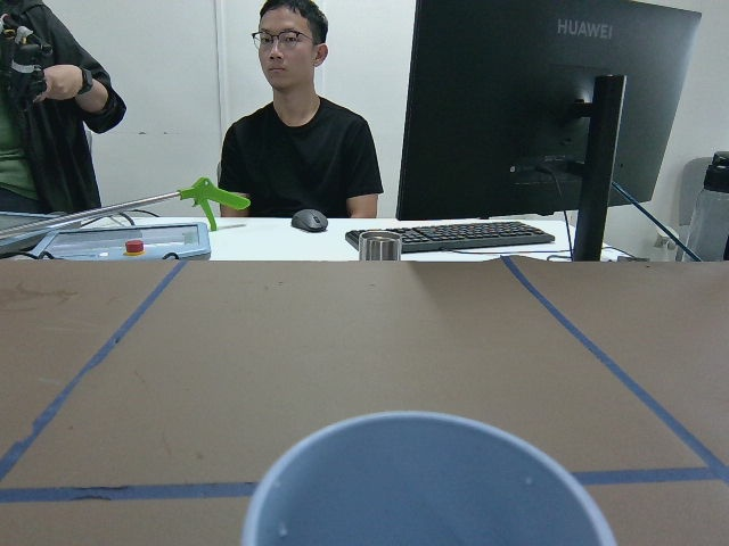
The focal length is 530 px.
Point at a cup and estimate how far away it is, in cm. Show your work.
Position in the image: (378, 245)
Endpoints: (359, 245), (401, 245)
Span in pixels = 401 - 359 = 42 px
True span ~ 5.6 cm
Distance = focal length * true span / span in pixels = 530 * 5.6 / 42 = 70.7 cm
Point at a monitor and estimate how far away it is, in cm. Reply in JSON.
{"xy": [505, 71], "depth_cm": 70.6}
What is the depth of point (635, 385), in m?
0.388
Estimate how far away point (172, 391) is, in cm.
36.3
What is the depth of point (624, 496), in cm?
27.7
